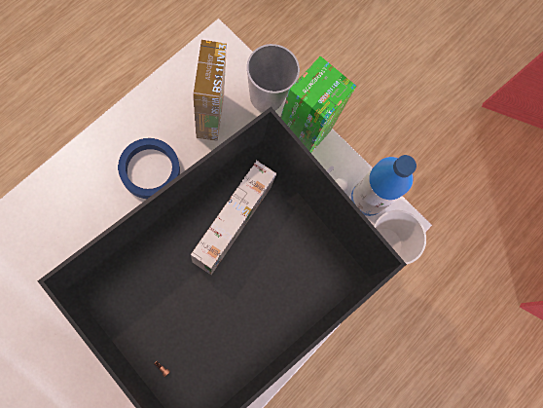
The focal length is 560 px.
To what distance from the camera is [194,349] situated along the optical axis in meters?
0.896

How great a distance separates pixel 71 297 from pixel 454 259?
1.318 metres

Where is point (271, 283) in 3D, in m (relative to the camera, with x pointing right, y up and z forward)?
(0.001, -0.133, 0.933)

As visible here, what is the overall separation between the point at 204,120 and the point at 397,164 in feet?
1.019

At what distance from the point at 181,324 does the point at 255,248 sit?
0.564 feet

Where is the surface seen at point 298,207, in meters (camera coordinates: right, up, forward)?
(0.046, -0.007, 0.968)

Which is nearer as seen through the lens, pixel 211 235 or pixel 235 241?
pixel 211 235

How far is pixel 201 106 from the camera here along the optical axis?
845mm

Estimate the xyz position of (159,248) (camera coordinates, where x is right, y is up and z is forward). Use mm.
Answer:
(-185, -74, 927)

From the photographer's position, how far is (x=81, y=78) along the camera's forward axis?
1821mm

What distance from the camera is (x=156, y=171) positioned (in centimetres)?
96.0

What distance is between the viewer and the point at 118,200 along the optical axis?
0.942 metres

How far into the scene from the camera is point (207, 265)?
2.758 ft

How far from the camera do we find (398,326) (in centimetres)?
174.2

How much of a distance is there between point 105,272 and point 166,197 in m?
0.191

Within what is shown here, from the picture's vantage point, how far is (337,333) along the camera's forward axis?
1.718 meters

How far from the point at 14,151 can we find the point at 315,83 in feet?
4.128

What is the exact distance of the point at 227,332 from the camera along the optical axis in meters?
0.908

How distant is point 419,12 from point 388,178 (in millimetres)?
1396
